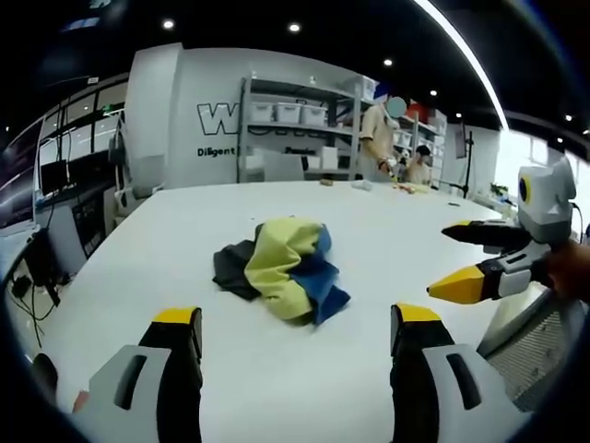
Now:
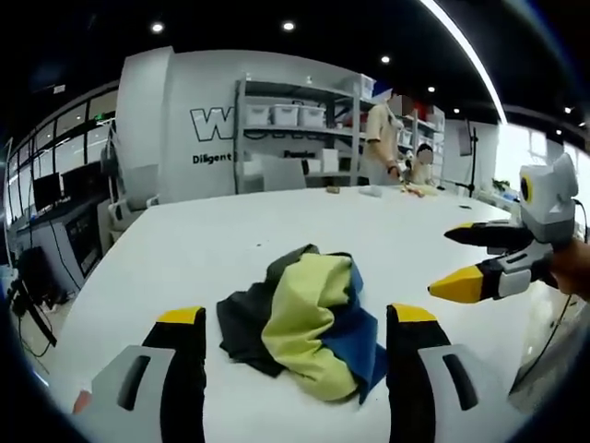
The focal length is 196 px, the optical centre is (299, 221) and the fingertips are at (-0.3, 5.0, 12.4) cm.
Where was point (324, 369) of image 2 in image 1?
[286, 289]
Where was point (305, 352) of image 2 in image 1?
[275, 282]
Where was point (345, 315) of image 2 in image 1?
[310, 260]
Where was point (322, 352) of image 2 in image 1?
[288, 282]
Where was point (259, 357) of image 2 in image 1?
[240, 286]
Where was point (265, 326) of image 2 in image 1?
[247, 263]
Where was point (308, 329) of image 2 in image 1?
[279, 264]
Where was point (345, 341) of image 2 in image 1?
[308, 278]
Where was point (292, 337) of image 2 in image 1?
[266, 269]
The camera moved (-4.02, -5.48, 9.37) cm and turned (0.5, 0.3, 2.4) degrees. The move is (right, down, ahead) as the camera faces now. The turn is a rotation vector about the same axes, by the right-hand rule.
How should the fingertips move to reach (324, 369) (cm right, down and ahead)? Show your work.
Match in image 1: (286, 289)
Lens distortion: too large to triangulate
Depth by eye: about 15.4 cm
Right of the camera: about 2.5 cm
Down from the camera: about 14.8 cm
From the fingertips = (right, down, depth) - fingertips = (2.5, 14.8, 15.4) - (-0.3, 5.0, 12.4) = (2.8, 9.8, 3.0) cm
Between the fingers? no
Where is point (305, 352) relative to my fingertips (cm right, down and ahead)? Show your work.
Match in image 1: (275, 282)
Lens distortion: too large to triangulate
Depth by eye: about 19.0 cm
Right of the camera: about 0.7 cm
Down from the camera: about 15.1 cm
From the fingertips = (right, down, depth) - fingertips = (0.7, 15.1, 19.0) - (-0.3, 5.0, 12.4) = (1.0, 10.1, 6.6) cm
Between the fingers? no
